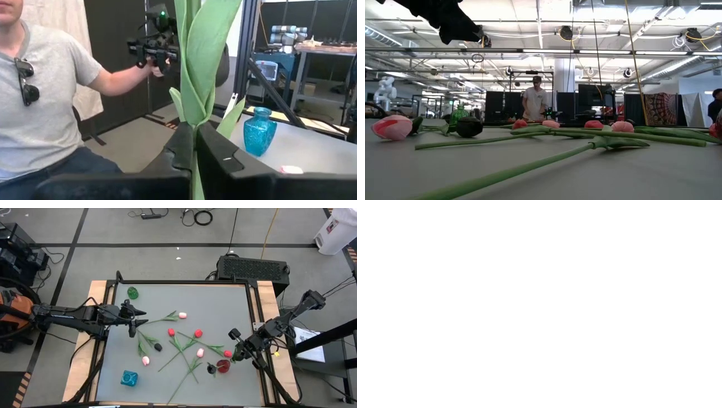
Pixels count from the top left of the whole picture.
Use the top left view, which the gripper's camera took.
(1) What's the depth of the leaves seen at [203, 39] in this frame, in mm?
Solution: about 101 mm
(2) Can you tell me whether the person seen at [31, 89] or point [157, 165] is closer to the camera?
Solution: point [157, 165]
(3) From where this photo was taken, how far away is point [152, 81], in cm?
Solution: about 274.9 cm
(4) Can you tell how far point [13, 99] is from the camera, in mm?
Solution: about 556 mm
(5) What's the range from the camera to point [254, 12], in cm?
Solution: about 63.5 cm
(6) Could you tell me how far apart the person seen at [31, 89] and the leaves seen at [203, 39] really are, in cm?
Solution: about 64.8 cm
